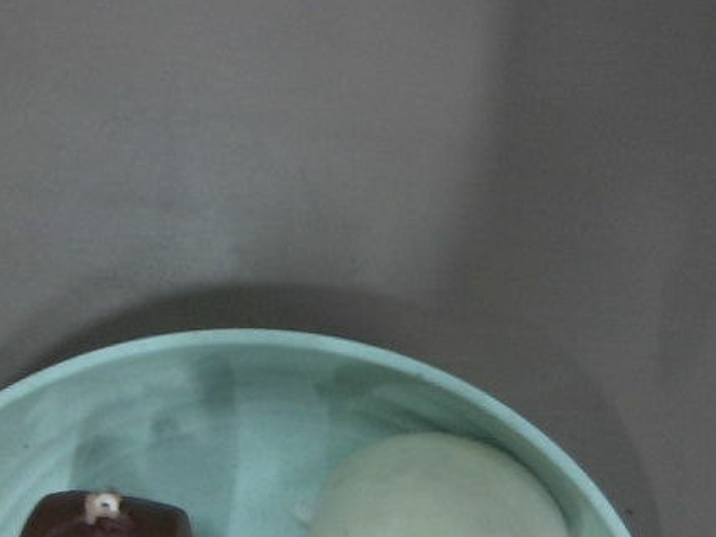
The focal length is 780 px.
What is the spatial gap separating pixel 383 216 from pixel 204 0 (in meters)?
0.06

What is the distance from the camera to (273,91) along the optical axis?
0.577 feet

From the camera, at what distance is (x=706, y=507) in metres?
0.20

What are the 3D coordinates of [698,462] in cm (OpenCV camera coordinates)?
(8.6, 4.9, 19.4)

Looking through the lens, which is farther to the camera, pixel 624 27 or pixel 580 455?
pixel 580 455

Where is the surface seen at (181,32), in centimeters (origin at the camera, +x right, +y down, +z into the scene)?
(-3.9, -5.2, 17.4)

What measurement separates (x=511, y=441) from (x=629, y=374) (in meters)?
0.04

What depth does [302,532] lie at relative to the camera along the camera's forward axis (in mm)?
193

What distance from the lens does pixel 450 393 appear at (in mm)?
165

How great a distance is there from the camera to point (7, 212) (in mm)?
181

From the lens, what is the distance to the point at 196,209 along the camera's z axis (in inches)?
7.12

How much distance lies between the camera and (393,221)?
7.15 inches

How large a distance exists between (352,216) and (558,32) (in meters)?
0.06

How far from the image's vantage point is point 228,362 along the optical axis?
0.17 m

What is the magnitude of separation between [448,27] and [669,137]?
5.7 cm

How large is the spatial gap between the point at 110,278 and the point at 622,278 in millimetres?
121

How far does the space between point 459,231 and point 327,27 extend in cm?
5.5

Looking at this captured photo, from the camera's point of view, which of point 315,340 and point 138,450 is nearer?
point 315,340

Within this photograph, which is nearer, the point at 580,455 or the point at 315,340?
the point at 315,340

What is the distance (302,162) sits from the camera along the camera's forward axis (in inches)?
7.04

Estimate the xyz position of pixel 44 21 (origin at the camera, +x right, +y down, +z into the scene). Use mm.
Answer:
(-68, -54, 173)
